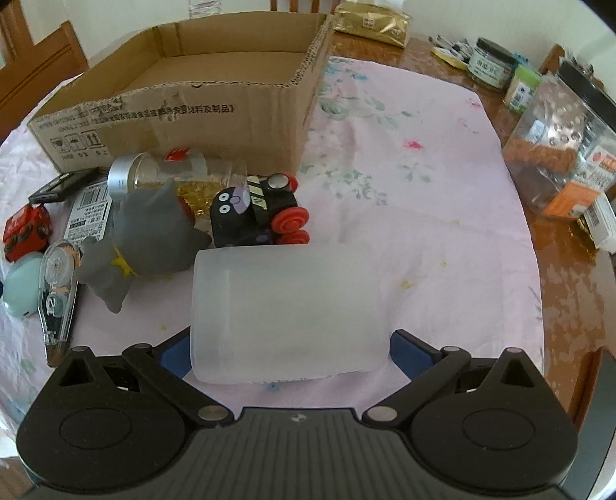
- What does the frosted cup measure across? Round it.
- 9 centimeters
- Camera-to-frosted cup range? Round it.
- 12 centimeters
